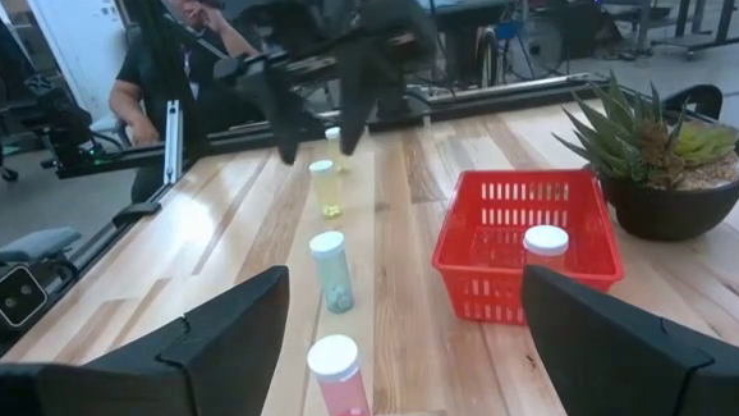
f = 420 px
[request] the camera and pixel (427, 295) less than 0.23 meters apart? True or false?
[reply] False
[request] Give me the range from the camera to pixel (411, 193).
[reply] 0.501 meters
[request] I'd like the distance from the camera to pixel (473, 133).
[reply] 0.657 meters
